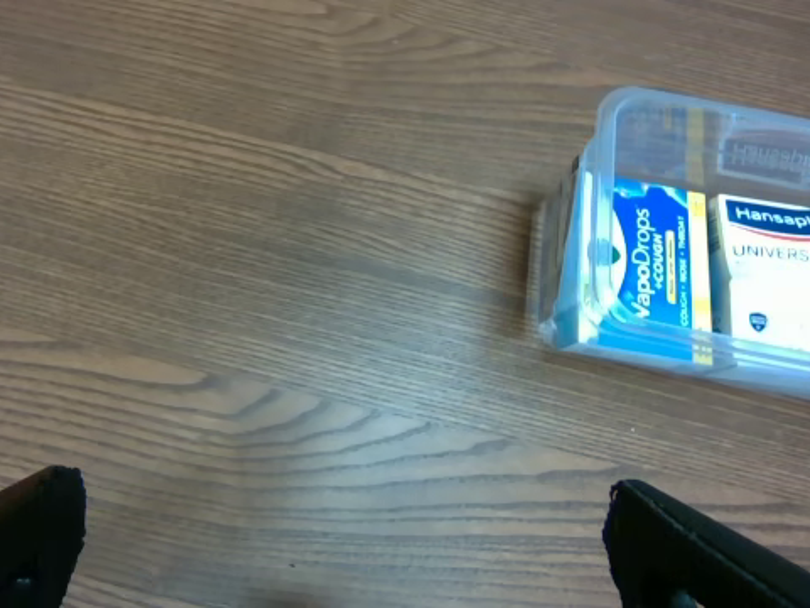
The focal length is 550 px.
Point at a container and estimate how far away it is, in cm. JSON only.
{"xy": [684, 149], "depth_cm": 31.8}
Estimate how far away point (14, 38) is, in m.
0.376
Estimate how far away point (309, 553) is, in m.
0.302
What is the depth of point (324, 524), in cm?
30.6
